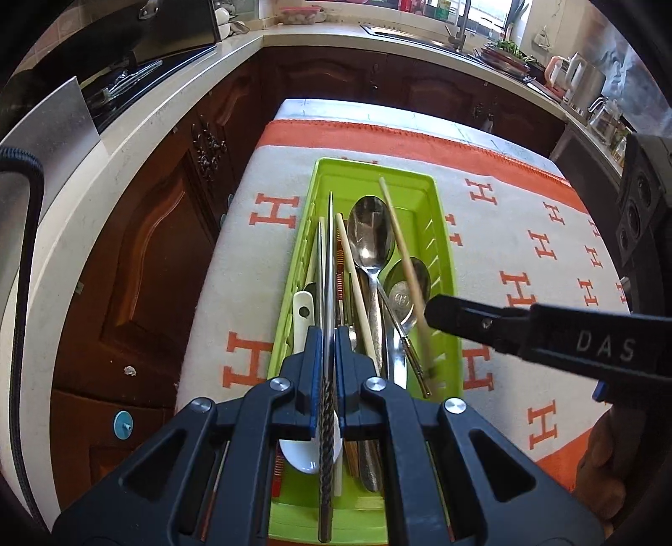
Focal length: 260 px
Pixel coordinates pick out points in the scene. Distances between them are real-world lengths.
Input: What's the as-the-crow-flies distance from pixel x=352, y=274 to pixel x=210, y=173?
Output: 36 centimetres.
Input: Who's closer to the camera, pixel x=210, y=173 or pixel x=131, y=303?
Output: Pixel x=131, y=303.
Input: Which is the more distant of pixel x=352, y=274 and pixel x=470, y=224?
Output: Pixel x=470, y=224.
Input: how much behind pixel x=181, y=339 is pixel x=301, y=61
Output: 21 centimetres.
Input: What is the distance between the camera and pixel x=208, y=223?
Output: 44 centimetres.
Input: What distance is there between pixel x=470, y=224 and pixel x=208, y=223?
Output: 43 centimetres.
